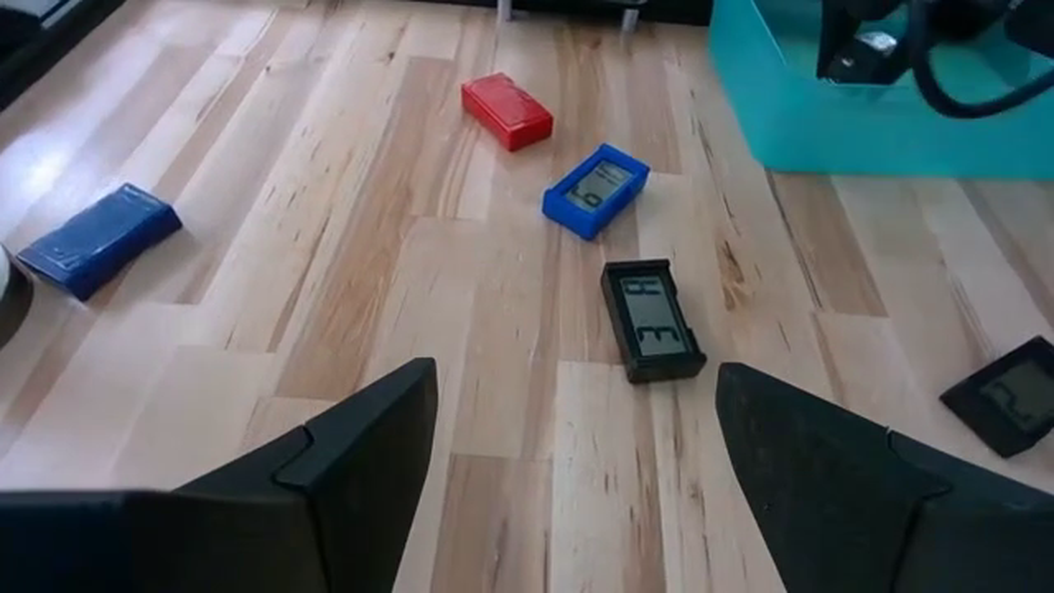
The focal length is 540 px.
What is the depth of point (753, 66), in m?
0.347
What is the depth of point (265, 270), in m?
0.278
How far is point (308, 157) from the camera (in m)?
0.333
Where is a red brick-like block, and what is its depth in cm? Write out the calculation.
Pixel: (506, 112)
Edges: (485, 130), (524, 91)
Span in pixels = √((524 - 485)² + (130 - 91)²) = 55 px
Actual span ≈ 3.7 cm
Distance = focal length × actual span / span in pixels = 540 × 3.7 / 55 = 36.3 cm
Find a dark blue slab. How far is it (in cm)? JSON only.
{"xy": [96, 242], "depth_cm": 26.1}
